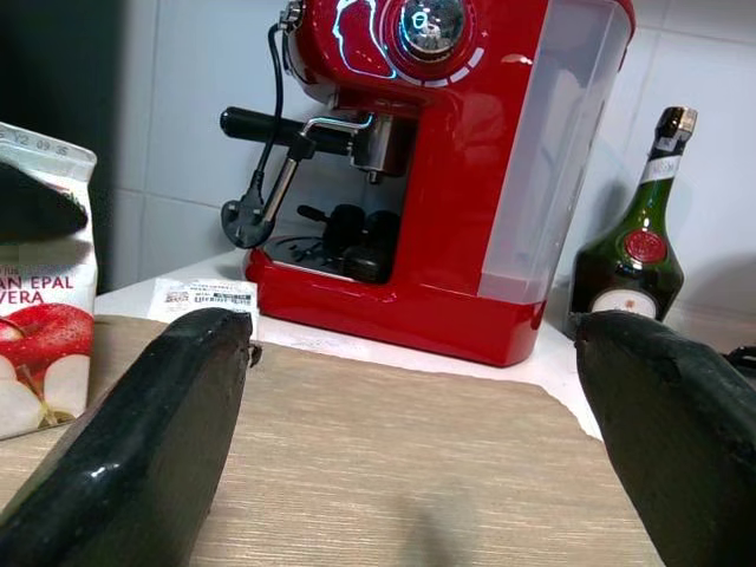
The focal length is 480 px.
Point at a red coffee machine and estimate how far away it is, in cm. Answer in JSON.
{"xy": [449, 177], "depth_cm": 34.6}
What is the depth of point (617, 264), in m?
0.457
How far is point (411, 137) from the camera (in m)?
0.410
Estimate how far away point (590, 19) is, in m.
0.316
